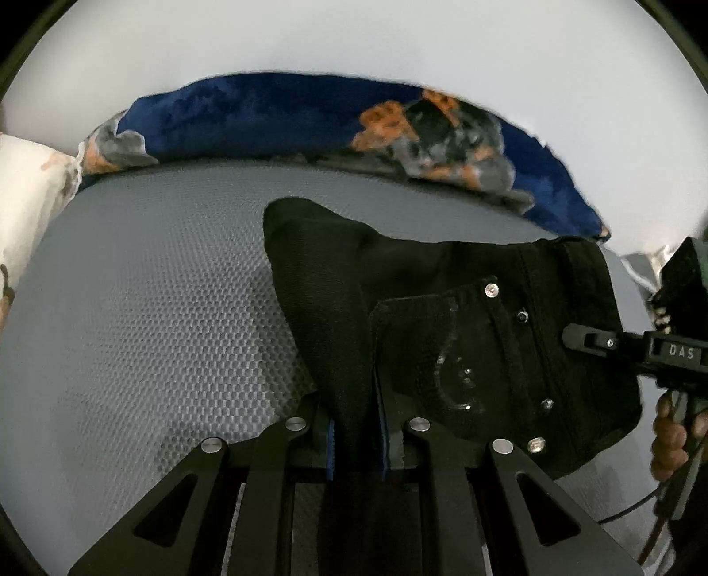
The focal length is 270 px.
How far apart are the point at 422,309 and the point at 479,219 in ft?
0.748

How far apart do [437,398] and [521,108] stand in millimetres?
467

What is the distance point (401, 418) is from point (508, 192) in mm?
373

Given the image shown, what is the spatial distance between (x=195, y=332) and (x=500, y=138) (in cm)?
40.7

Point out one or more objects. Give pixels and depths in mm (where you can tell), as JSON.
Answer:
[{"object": "pants", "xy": [465, 319], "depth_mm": 176}, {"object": "blanket", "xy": [283, 120], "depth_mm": 234}, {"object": "pillow", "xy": [27, 200]}, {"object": "grey mattress", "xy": [155, 310], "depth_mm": 167}]

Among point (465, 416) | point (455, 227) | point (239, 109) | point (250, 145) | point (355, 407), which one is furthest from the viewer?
point (455, 227)

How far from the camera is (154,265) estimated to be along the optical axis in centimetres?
18.6

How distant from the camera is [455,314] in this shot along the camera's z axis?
0.579 feet

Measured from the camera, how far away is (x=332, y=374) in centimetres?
10.2

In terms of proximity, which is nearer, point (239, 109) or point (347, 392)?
point (347, 392)

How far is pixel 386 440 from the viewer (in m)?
0.078

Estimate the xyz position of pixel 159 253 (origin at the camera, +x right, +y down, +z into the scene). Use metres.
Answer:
(-0.171, -0.040, 0.192)

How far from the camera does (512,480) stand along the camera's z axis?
5.1cm

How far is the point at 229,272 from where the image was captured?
20.1cm

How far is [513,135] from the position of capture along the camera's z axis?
29.1 cm

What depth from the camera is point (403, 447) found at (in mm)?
76

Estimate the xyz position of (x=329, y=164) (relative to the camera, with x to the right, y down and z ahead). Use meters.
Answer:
(-0.032, -0.161, 0.298)
